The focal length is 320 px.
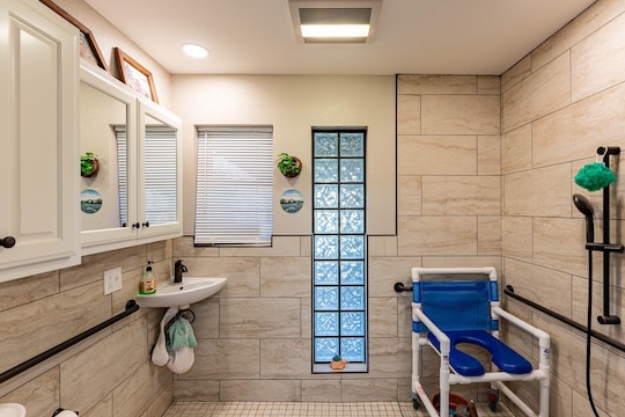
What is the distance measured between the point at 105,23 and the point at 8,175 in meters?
1.15

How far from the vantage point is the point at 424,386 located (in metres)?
2.30

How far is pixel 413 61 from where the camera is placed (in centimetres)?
211

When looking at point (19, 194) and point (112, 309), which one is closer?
point (19, 194)

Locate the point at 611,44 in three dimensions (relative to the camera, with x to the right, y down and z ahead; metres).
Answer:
(1.36, -0.75, 1.36)

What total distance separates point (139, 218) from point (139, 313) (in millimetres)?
679

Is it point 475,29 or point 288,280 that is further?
point 288,280

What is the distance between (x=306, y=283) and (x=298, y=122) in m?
1.19

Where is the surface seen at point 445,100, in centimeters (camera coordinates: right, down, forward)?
(99, -80, 231)

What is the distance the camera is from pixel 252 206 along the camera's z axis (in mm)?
2474

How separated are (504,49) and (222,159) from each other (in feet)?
6.72

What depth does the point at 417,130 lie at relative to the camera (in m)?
2.33

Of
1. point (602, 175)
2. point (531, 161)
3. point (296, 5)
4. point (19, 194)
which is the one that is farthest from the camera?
point (531, 161)

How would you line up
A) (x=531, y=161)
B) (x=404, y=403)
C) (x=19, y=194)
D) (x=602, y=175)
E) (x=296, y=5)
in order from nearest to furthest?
(x=19, y=194), (x=602, y=175), (x=296, y=5), (x=531, y=161), (x=404, y=403)

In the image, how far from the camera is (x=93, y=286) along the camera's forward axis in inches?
66.4

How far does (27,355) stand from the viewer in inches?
52.5

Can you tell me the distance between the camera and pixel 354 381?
92.4 inches

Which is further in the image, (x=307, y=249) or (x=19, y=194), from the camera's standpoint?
(x=307, y=249)

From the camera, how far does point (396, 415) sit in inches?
85.4

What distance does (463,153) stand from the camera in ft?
7.57

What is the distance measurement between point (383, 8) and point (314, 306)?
6.49 feet

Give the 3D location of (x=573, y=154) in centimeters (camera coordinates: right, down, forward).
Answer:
(138, -28, 159)

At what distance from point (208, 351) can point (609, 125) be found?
2757mm
